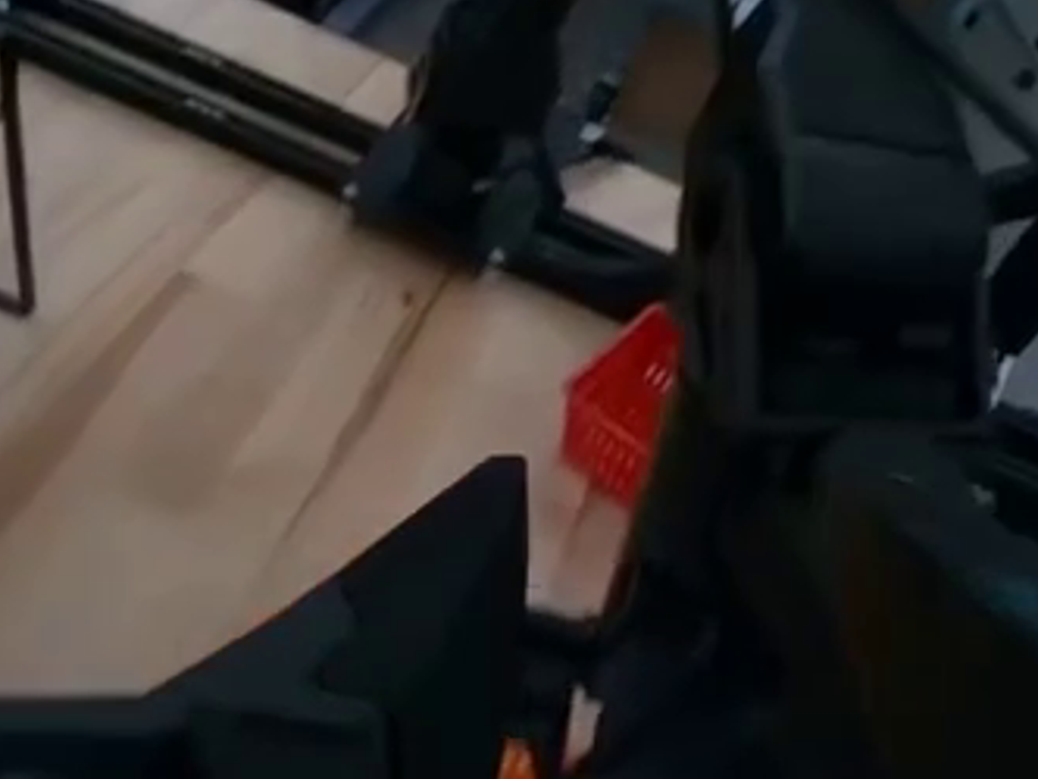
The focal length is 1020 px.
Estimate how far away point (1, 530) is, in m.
0.47
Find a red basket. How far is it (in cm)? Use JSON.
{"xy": [614, 402], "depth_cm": 62.8}
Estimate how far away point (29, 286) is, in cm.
54.2
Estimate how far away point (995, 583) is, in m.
0.08
